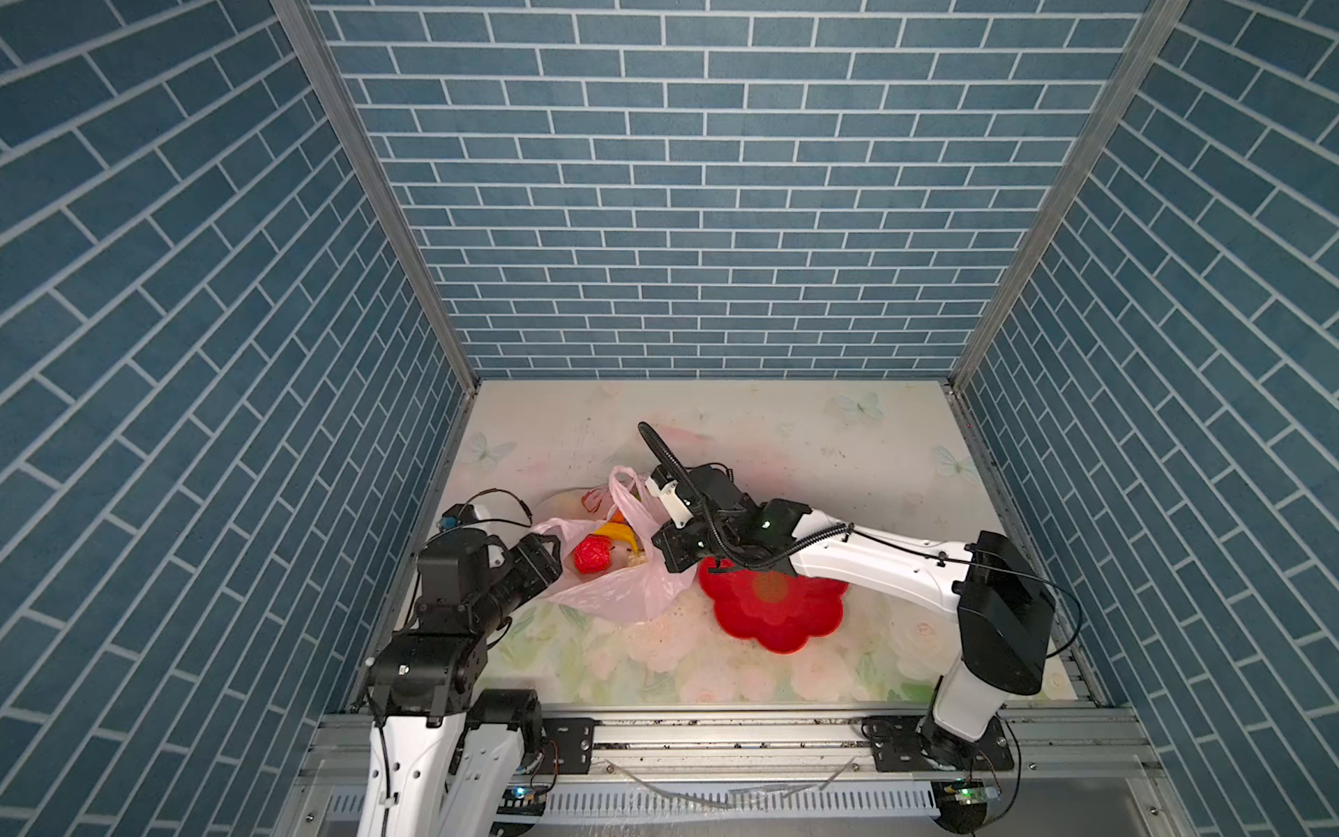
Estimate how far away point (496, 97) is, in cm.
80.0
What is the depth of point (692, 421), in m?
1.156
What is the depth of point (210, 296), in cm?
59.3
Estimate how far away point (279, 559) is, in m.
0.692
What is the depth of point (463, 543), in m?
0.524
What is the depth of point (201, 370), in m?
0.584
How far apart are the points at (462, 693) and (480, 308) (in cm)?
84.6
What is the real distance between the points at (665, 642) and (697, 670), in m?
0.068
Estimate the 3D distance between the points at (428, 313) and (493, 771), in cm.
87.3
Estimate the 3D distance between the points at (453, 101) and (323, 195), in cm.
24.8
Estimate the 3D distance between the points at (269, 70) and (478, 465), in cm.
69.2
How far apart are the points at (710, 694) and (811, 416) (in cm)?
62.8
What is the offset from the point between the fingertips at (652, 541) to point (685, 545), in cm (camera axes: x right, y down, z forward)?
5.5, -1.6, -9.8
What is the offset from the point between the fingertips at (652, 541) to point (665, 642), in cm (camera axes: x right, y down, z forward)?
1.8, 17.7, 4.4
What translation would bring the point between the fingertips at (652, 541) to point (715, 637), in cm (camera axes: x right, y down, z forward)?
10.2, 17.1, 4.8
